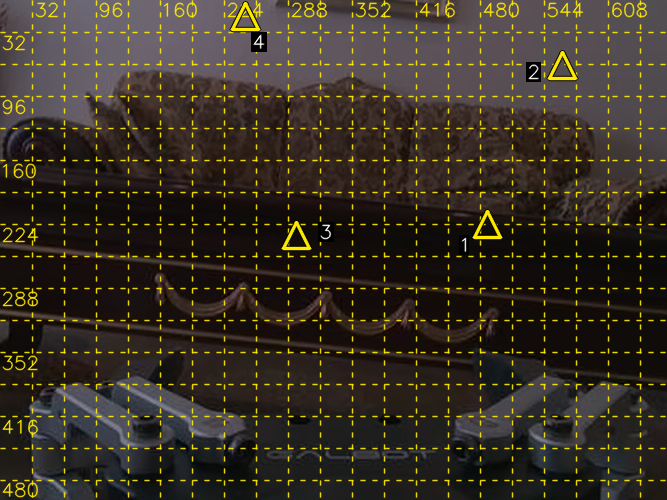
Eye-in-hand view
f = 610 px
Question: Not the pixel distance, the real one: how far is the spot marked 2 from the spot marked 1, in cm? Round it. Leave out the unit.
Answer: 231

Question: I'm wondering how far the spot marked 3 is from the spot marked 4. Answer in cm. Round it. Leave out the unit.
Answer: 223

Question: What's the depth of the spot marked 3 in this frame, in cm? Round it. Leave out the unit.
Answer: 78

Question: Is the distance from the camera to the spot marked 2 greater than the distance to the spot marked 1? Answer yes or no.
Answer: Yes

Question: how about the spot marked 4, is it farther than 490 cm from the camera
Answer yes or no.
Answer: No

